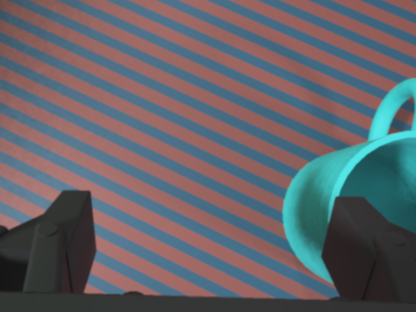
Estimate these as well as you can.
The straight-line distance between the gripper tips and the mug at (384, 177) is 18.2cm.
